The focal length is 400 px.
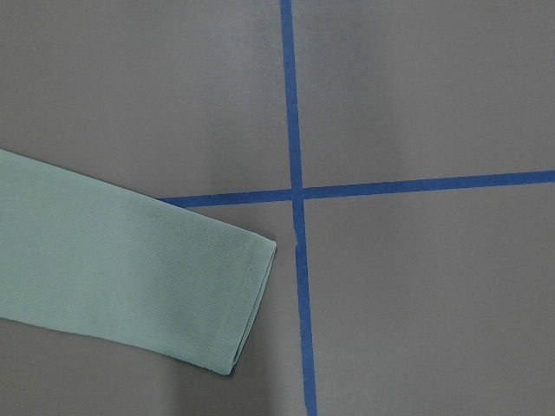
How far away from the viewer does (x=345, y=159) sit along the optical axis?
355mm

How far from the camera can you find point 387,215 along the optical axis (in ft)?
1.149

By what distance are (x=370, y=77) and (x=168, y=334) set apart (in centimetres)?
29.1

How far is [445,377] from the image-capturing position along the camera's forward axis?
33.9cm

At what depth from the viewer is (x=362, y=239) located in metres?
0.350

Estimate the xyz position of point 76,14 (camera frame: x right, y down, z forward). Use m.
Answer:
(-0.192, -0.183, 0.380)

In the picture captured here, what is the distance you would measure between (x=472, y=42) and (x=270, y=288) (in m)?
0.282

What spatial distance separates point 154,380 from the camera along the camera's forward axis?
13.92 inches

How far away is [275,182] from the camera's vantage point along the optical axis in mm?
357

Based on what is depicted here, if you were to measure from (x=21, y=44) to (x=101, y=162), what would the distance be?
0.143 meters

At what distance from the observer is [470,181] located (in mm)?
348

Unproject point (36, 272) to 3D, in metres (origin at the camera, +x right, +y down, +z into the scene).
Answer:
(-0.220, 0.060, 0.364)

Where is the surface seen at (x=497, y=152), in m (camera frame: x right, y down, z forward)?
(0.190, -0.047, 0.348)

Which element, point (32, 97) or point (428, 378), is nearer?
point (428, 378)

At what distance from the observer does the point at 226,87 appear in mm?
366

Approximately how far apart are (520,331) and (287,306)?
0.198m

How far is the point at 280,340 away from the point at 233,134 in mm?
187

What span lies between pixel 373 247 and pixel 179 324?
0.601 ft

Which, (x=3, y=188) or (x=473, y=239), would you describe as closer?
(x=473, y=239)

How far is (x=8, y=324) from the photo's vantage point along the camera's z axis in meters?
0.363
